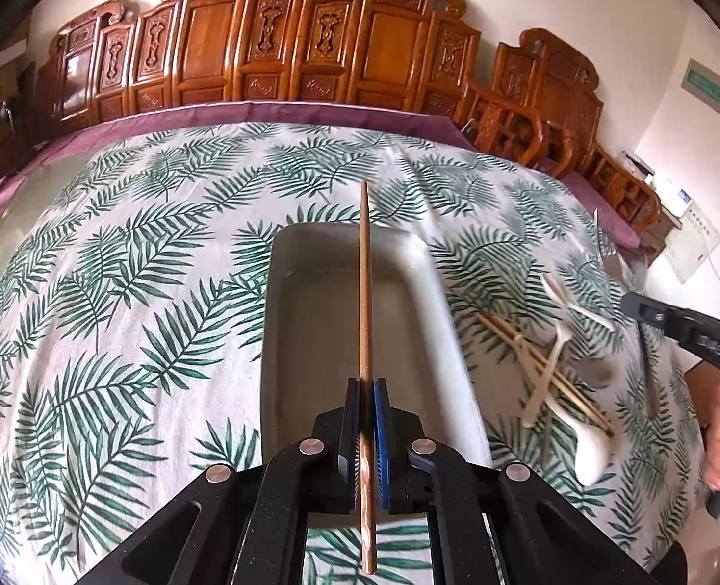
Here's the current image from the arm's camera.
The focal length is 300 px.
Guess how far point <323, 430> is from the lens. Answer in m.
Roughly 0.087 m from the viewpoint.

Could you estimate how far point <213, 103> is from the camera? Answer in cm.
It's 86.1 cm away.

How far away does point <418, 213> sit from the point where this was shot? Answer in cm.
36.5 cm from the camera.

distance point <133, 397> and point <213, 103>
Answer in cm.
Straight line: 111.2 cm.

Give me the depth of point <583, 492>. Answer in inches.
Around 6.7 in.

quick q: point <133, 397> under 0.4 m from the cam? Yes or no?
yes

